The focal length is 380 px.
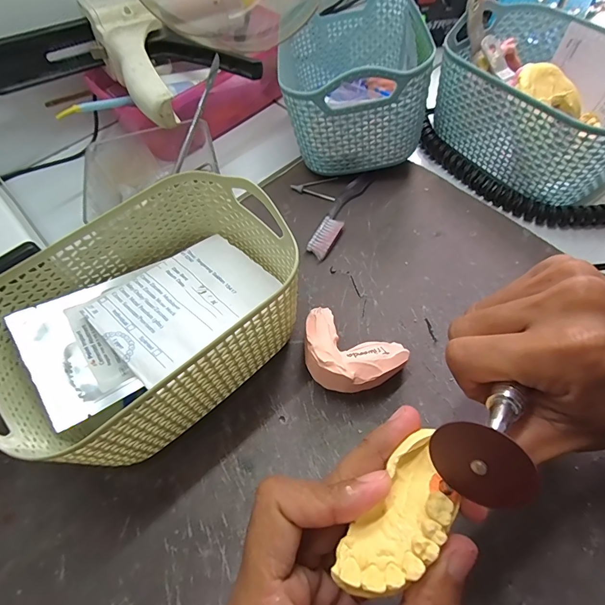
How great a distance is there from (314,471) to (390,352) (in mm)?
85

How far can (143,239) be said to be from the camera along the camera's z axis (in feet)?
0.841

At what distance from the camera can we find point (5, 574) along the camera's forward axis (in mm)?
206

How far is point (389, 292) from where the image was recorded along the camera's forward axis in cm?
28.8

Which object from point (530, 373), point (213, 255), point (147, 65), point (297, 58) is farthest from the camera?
point (297, 58)

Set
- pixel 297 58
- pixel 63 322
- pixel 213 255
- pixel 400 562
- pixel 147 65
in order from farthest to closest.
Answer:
pixel 297 58, pixel 147 65, pixel 213 255, pixel 63 322, pixel 400 562

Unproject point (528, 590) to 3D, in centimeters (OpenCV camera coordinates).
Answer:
(11.5, 14.7, 19.5)

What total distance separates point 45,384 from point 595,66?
47.0cm

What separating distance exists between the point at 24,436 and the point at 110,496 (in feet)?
0.229

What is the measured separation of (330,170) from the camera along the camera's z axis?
0.332m

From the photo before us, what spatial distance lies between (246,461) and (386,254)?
0.604 feet

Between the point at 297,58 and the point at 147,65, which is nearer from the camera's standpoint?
the point at 147,65

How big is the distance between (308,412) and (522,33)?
1.270 ft

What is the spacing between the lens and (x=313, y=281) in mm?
296

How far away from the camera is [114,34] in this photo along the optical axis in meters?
0.308

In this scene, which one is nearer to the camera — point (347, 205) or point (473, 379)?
point (473, 379)

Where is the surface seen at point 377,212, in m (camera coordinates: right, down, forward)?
(0.065, -0.077, 0.329)

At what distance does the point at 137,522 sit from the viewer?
21.9 cm

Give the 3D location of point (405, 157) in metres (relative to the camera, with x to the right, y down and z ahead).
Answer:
(0.087, -0.124, 0.325)

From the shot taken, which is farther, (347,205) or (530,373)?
(347,205)

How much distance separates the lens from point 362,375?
0.746 ft

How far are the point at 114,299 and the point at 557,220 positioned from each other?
1.104 ft

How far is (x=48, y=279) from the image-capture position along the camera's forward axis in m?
0.228
